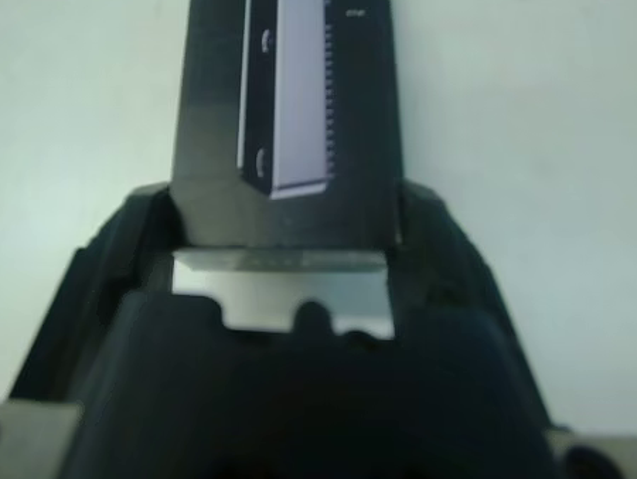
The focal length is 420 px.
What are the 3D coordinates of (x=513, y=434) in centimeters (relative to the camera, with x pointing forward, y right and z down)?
(4.8, 2.1, 2.1)

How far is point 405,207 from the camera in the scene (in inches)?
3.94

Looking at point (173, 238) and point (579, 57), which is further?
point (579, 57)

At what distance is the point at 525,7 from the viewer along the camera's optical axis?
0.564 feet

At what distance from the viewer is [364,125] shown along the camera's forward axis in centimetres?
10.7

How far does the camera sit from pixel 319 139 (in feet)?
0.348

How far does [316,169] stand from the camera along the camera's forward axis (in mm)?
104

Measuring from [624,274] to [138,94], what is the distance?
0.184 metres

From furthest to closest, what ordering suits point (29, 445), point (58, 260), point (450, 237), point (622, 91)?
point (622, 91) > point (58, 260) > point (450, 237) > point (29, 445)

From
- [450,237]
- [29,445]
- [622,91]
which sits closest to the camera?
[29,445]

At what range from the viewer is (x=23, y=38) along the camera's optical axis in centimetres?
15.8

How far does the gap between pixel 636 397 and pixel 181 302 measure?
14.9 centimetres

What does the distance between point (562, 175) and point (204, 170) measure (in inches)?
4.95

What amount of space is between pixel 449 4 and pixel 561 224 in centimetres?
9.6

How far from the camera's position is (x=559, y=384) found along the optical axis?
139mm

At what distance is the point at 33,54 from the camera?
15.7cm

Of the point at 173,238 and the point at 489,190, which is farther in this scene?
the point at 489,190

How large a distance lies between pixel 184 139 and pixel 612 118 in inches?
6.05

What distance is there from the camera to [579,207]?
0.153m

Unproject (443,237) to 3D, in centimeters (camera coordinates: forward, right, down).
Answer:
(8.8, 2.5, -0.1)

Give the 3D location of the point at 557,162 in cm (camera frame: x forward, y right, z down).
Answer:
(15.6, 8.4, -2.8)

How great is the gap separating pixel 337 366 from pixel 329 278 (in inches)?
3.57

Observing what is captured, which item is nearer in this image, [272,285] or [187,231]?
[187,231]
